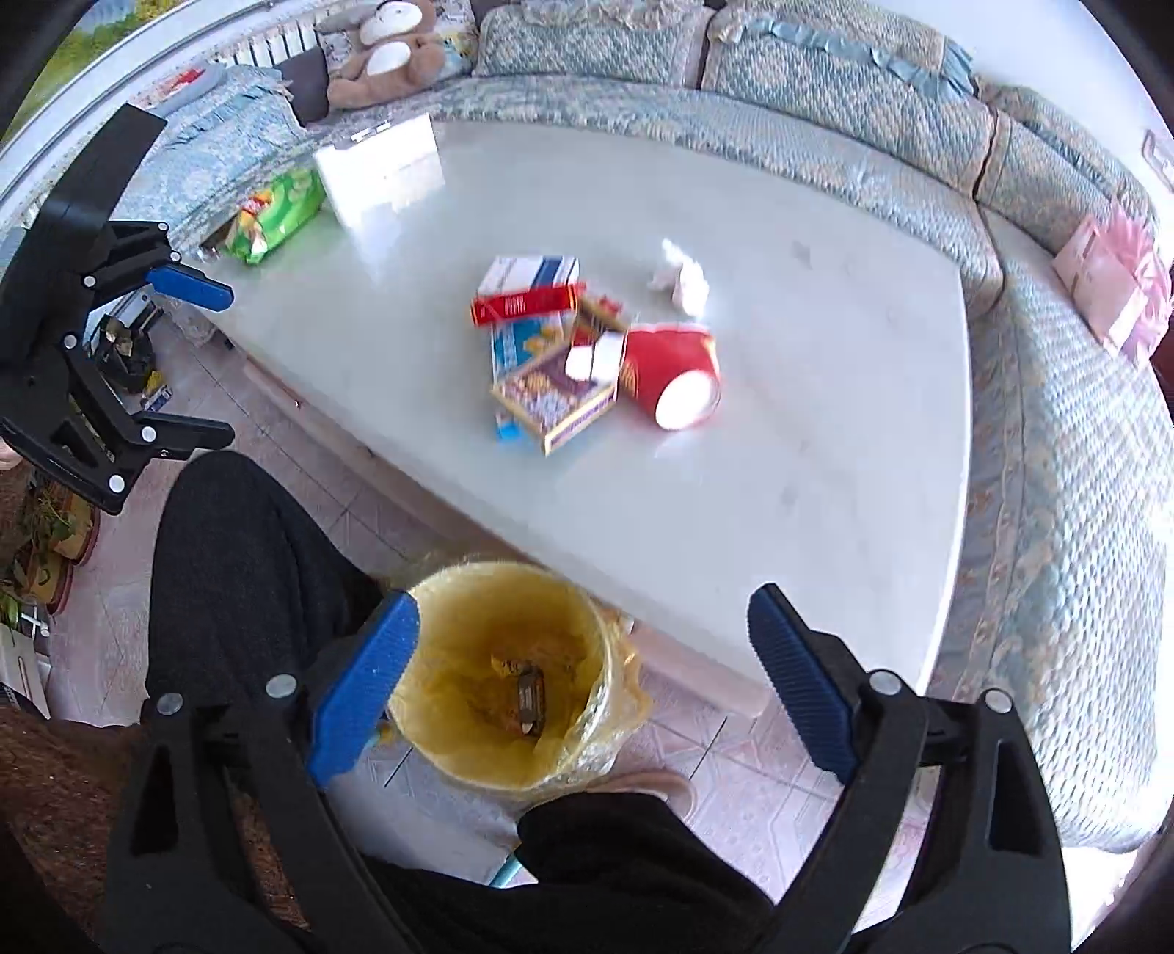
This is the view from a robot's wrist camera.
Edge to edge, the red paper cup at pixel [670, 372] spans 6.9 centimeters.
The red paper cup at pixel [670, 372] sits 29.2 centimeters from the camera.
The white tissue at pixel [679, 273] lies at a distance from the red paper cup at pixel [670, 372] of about 13.5 centimeters.
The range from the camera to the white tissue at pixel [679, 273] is 36.7 centimeters.
